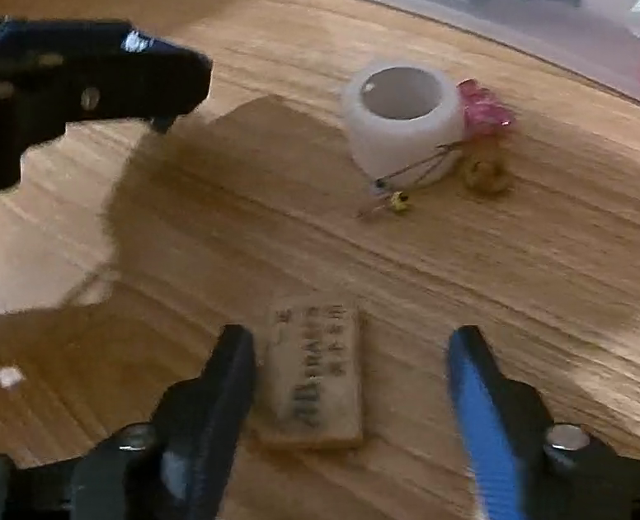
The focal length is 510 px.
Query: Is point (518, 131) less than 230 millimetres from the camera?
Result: yep
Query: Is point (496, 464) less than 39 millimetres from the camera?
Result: nope
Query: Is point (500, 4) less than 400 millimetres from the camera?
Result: yep
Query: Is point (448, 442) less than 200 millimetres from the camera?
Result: yep
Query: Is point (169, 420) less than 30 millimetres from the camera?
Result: nope
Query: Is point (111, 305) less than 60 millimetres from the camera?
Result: nope
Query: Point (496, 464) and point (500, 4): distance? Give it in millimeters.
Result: approx. 175 millimetres
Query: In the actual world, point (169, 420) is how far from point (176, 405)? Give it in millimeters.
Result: approx. 4 millimetres
